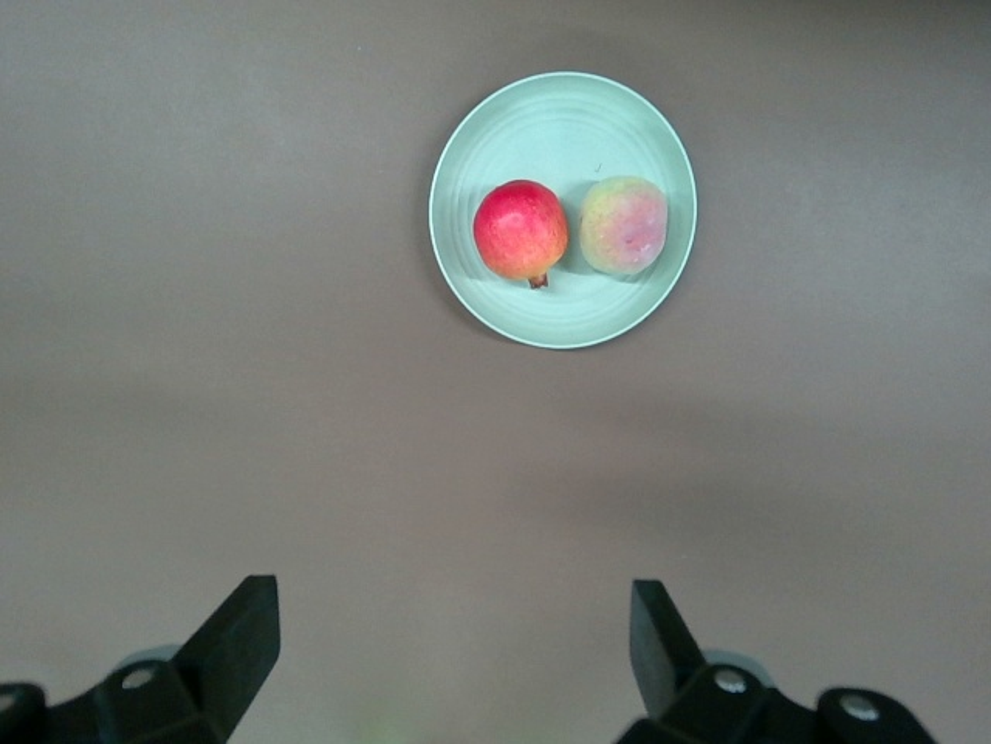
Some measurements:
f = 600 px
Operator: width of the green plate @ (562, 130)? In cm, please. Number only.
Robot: 22.7
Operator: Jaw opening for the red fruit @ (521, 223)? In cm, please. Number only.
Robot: 7.3
